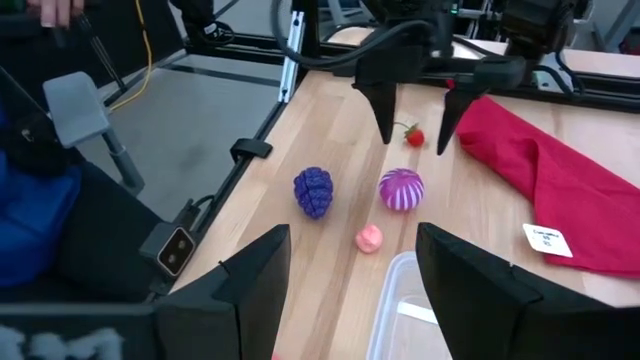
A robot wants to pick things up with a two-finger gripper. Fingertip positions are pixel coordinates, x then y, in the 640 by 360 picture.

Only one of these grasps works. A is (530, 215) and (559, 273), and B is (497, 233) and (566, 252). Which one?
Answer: A

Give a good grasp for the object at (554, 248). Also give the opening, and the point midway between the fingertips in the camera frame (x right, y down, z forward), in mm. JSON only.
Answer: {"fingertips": [[527, 218], [558, 271]], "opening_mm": 68, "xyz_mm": [248, 69, 359]}

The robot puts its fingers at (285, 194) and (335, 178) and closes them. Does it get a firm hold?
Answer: Yes

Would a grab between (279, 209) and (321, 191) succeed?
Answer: No

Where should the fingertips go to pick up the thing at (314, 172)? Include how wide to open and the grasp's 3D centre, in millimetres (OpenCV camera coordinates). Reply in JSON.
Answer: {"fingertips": [[286, 201], [341, 195]], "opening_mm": 68, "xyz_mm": [-9, 21, 403]}

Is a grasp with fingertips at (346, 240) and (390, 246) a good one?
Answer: Yes

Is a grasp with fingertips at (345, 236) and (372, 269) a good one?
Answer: No

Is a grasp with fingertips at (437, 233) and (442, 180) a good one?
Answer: No

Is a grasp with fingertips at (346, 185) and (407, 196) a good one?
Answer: No

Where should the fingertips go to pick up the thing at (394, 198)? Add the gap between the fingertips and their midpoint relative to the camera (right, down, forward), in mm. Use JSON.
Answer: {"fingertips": [[369, 190], [429, 204]], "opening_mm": 75, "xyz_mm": [97, 20, 401]}

